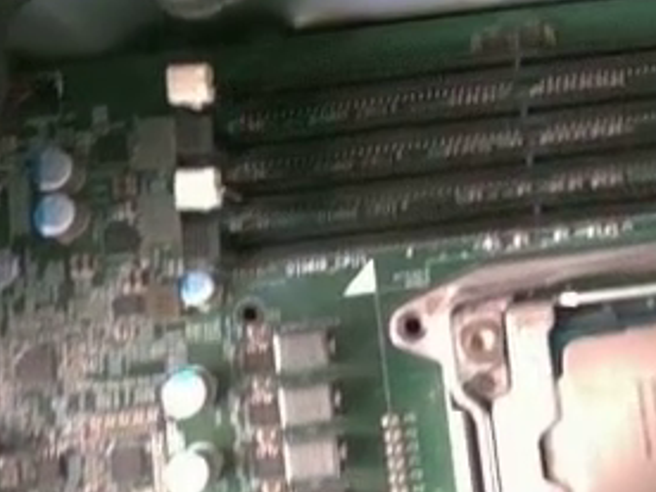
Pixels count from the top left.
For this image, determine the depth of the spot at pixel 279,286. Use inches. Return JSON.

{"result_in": 7.6}

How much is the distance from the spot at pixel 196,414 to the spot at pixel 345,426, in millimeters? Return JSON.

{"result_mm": 29}

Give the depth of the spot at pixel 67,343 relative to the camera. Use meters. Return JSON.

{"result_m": 0.200}

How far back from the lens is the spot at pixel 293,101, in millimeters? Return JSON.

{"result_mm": 195}

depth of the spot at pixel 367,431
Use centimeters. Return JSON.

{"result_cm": 18.9}

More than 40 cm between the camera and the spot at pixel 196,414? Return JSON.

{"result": false}

